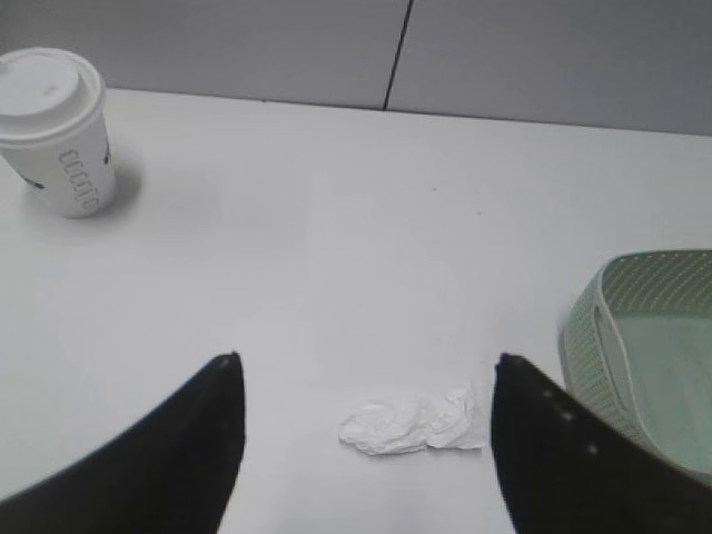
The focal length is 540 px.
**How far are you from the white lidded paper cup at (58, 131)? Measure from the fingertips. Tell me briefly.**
It's 33.5 centimeters.

